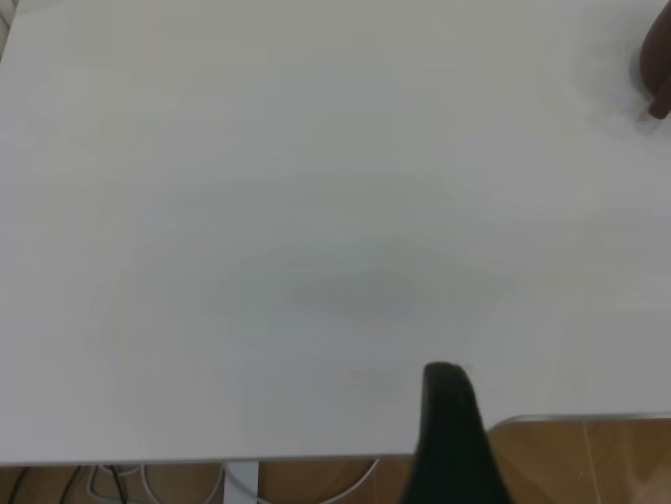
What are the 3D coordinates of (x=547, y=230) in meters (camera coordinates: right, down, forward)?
(0.165, -0.023, 0.518)

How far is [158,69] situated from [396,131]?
0.23 meters

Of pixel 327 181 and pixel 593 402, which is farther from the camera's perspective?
pixel 327 181

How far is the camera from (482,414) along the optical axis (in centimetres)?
45.8

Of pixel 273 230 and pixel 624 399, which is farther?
pixel 273 230

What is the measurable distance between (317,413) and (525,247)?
20.9 cm

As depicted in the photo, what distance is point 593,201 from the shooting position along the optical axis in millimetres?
528

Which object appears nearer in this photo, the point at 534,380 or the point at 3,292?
the point at 534,380

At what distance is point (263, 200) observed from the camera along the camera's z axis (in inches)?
20.99

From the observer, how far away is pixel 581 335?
481mm

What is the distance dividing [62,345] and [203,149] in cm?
19.6

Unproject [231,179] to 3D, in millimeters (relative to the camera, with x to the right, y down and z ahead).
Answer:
(-94, -68, 542)

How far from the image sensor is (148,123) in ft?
1.86

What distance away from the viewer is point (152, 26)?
2.010 ft

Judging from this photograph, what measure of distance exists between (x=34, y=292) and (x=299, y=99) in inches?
10.71

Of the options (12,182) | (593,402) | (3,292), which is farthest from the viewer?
(12,182)

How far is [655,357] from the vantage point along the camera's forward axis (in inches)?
18.63

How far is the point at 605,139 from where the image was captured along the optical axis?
553 millimetres

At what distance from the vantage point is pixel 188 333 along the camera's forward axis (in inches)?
19.12

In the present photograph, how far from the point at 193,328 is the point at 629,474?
0.96 metres

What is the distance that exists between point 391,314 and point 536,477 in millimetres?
794

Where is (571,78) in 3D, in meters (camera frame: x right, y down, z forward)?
(0.205, -0.163, 0.581)

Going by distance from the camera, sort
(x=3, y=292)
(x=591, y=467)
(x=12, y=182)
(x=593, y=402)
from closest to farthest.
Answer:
1. (x=593, y=402)
2. (x=3, y=292)
3. (x=12, y=182)
4. (x=591, y=467)
